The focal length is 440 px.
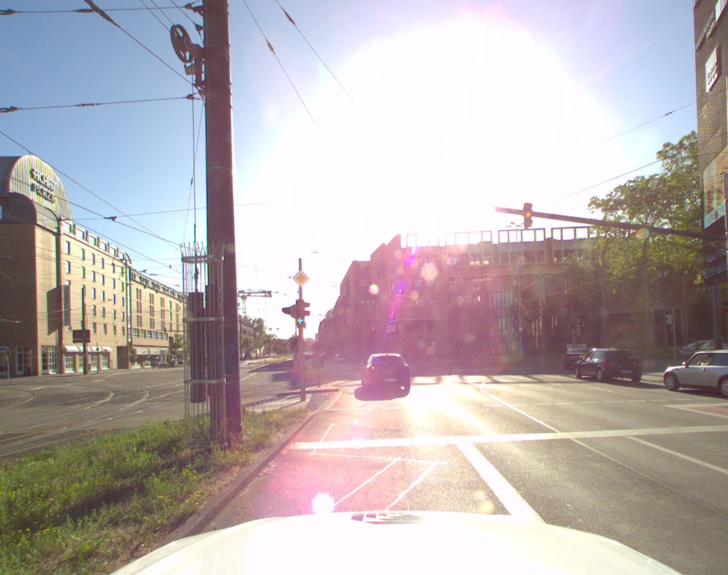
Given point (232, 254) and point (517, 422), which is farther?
point (517, 422)

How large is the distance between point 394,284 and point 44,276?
4903 centimetres

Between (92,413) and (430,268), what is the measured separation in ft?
201

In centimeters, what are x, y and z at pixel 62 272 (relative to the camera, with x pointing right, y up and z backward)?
(-4219, 174, -6472)

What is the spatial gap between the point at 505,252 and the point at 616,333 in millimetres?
21536

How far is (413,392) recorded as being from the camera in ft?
51.0

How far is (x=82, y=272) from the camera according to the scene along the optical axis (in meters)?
70.9

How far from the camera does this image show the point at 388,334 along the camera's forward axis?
255 feet

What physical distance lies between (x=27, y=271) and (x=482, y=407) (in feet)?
216

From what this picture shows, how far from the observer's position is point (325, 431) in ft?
26.3

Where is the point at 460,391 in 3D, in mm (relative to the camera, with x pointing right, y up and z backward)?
(3518, -3677, -15302)

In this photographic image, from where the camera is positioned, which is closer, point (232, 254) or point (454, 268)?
point (232, 254)

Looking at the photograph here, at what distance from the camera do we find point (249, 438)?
284 inches

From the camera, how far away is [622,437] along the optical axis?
22.6ft

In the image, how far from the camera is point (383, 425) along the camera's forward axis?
28.1ft

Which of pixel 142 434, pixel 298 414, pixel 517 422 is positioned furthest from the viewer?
pixel 298 414

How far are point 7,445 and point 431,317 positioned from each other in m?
63.8

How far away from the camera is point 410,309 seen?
70.6 metres

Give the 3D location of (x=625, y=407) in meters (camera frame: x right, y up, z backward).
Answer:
(6.55, -2.93, -10.43)

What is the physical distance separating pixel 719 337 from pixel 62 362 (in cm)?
7374

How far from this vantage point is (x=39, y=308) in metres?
58.6

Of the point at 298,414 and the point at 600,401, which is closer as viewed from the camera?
the point at 298,414

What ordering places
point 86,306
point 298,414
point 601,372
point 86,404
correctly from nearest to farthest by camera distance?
point 298,414
point 86,404
point 601,372
point 86,306
